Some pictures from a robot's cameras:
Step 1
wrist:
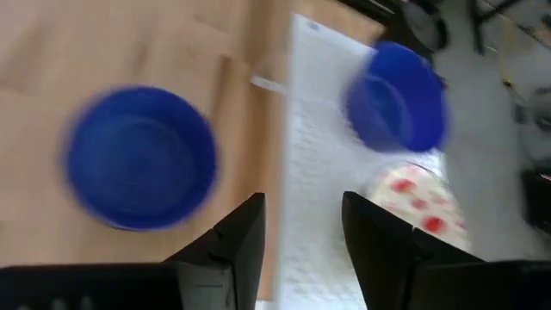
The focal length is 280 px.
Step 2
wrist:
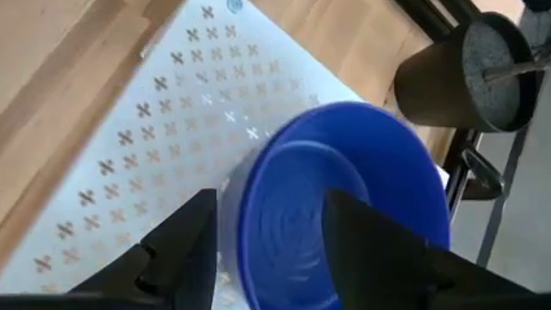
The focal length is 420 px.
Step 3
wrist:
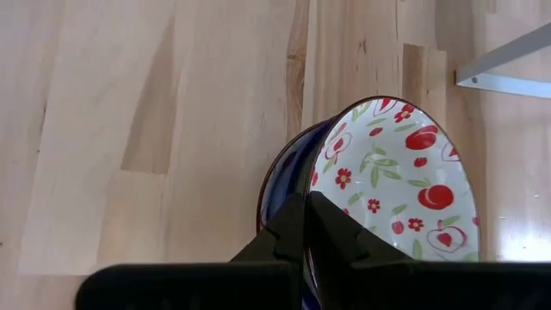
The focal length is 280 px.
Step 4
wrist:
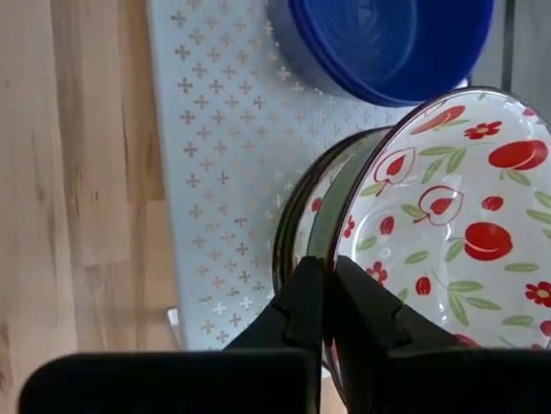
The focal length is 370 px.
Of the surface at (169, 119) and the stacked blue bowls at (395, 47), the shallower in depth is the surface at (169, 119).
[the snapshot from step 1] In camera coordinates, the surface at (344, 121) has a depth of 1 ft.
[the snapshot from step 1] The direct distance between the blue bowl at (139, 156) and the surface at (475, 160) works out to 8 ft.
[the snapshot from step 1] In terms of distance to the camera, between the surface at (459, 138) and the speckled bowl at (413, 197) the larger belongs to the surface at (459, 138).
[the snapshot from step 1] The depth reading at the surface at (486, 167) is 7 ft.
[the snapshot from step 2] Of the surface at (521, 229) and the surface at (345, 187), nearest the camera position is the surface at (345, 187).
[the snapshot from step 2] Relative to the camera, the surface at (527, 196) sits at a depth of 7 ft.
